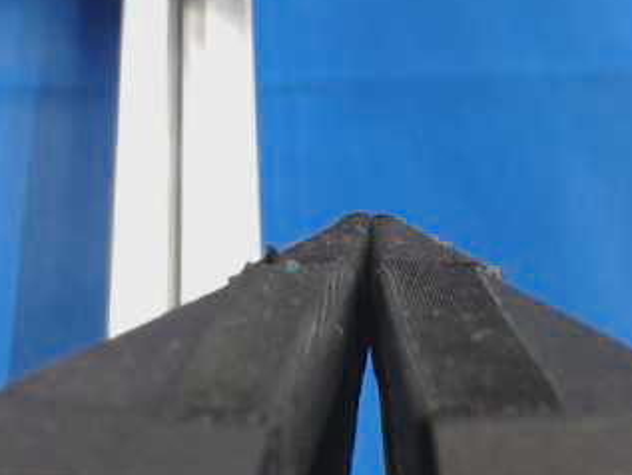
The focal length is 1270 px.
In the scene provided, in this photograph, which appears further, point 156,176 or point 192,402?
point 156,176

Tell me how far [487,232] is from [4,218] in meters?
0.109

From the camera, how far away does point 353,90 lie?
31.6cm

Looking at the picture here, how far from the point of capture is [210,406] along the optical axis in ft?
0.266

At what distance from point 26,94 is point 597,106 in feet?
0.462

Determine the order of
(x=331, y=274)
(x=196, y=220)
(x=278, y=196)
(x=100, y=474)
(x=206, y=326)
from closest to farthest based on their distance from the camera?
1. (x=100, y=474)
2. (x=206, y=326)
3. (x=331, y=274)
4. (x=196, y=220)
5. (x=278, y=196)

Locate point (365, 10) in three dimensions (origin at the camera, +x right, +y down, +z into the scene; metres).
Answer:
(0.013, -0.060, 0.334)

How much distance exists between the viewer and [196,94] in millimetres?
286

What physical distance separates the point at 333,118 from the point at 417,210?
0.112ft

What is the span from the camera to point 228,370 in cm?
8.8

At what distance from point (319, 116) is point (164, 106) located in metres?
0.045

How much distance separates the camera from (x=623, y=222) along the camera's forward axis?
294 millimetres

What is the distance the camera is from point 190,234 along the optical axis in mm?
262

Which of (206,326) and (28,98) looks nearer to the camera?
(206,326)

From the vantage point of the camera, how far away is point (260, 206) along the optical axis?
0.921 feet

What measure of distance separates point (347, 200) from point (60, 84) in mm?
77

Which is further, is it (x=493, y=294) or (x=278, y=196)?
(x=278, y=196)

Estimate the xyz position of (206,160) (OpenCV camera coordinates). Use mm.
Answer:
(-24, -17, 273)

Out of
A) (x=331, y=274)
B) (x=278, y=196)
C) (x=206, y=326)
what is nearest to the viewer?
(x=206, y=326)

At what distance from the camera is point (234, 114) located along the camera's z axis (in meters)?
0.280

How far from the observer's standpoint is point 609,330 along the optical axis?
0.903 feet

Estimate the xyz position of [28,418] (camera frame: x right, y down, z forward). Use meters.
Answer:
(-0.017, 0.011, 0.075)
